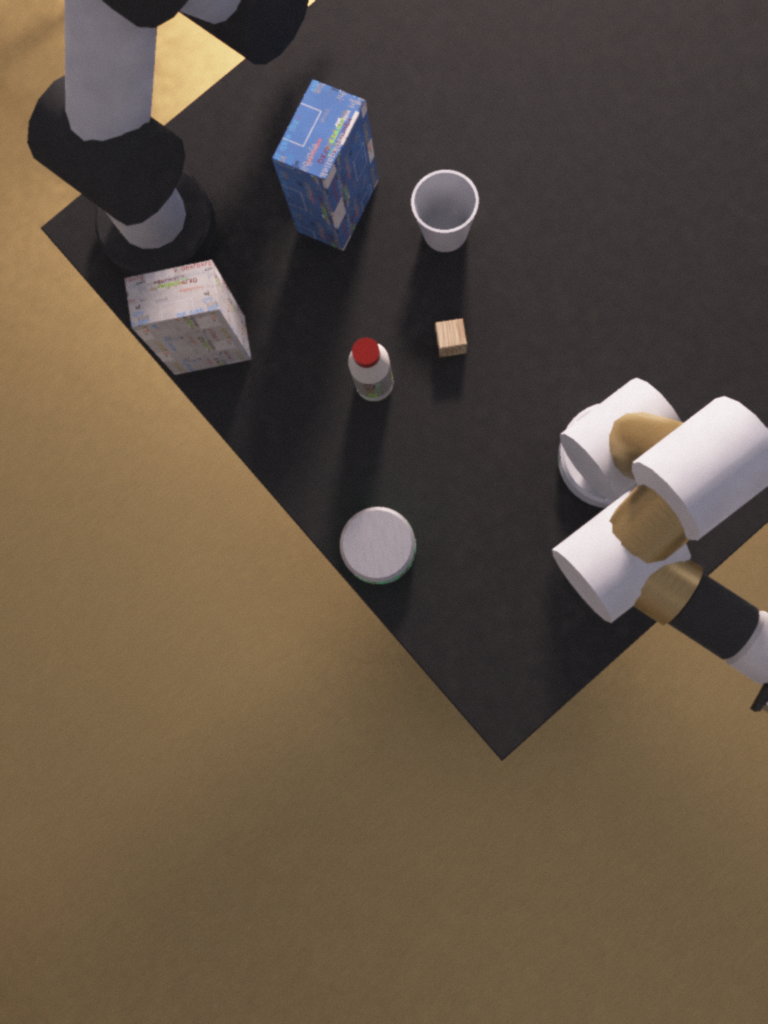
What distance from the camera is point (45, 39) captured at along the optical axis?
7.454ft

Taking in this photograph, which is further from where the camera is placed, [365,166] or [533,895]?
[533,895]

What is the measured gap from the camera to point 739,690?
1925 mm

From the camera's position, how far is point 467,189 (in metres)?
1.14

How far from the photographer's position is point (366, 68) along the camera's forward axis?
124.6cm

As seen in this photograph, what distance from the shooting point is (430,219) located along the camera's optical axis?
1.20 metres

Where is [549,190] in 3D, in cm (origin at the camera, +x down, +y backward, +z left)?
(-39.1, -120.2, -20.1)

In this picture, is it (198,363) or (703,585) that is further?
(198,363)

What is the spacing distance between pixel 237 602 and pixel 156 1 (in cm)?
132.0

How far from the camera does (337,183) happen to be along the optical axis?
1077 millimetres

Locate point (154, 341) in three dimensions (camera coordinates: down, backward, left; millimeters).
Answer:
(-187, -1083, 251)

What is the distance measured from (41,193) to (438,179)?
138.8 centimetres

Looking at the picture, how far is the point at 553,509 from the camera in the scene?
3.730 feet

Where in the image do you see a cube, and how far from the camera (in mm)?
(451, 337), 1146 mm

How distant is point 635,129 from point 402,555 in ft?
1.96

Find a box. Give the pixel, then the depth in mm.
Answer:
[327, 164], 1038 mm

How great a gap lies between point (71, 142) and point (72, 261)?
253 mm

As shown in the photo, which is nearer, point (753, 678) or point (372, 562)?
point (753, 678)

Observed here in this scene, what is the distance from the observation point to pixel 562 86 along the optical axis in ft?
4.01
